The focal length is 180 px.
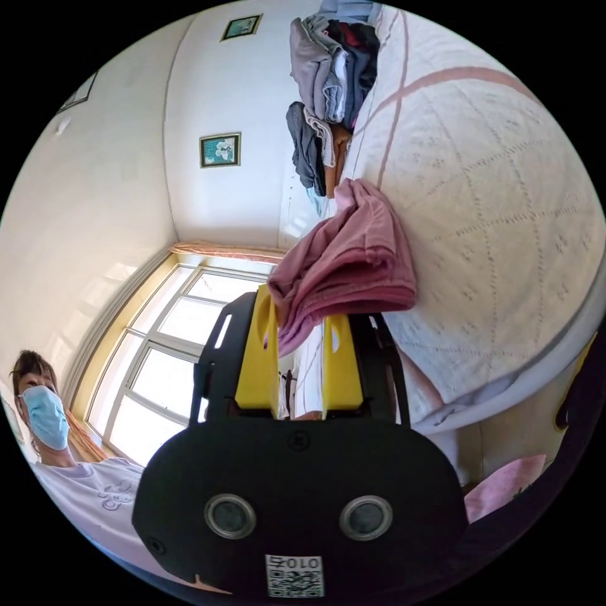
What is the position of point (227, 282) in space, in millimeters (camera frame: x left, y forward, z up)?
(1181, 2579, 409)

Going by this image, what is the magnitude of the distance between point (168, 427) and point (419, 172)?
7.467ft

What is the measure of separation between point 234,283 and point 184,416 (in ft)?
6.282

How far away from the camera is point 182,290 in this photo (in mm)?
2298

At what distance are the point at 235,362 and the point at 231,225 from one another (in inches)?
113.20

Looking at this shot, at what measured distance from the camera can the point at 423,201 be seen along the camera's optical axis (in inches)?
3.60

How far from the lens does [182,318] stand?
79.13 inches

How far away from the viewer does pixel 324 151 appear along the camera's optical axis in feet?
1.492

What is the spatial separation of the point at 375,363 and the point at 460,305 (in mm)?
61

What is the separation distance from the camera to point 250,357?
0.075 metres

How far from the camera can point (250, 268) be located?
8.765 feet

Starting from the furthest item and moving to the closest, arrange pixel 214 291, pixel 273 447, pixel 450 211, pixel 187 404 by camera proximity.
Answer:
pixel 214 291 > pixel 187 404 > pixel 450 211 > pixel 273 447

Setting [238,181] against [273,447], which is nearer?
[273,447]

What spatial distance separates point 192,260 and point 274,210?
66.38 inches

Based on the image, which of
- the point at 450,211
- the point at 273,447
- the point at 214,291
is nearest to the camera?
the point at 273,447

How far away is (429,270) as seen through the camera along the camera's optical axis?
9.8cm

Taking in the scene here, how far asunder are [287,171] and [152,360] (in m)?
2.818

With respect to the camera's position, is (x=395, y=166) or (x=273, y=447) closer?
(x=273, y=447)

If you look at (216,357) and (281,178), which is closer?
(216,357)

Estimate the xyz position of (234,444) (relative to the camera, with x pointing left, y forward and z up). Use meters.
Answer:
(0.021, 0.042, -0.041)

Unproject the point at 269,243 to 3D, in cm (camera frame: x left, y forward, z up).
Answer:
(53.1, 263.0, 101.3)

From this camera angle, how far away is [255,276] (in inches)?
102.99

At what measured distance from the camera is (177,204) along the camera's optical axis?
2.113 meters
